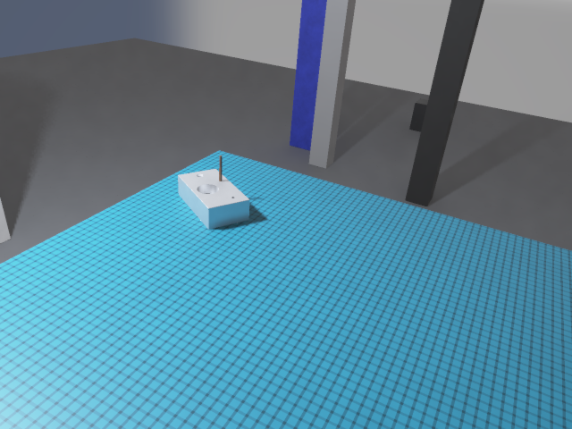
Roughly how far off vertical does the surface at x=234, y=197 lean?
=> 89°
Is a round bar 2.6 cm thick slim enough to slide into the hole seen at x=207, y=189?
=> Yes
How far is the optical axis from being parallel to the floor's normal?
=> 61°
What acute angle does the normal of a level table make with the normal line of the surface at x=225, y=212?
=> 90°
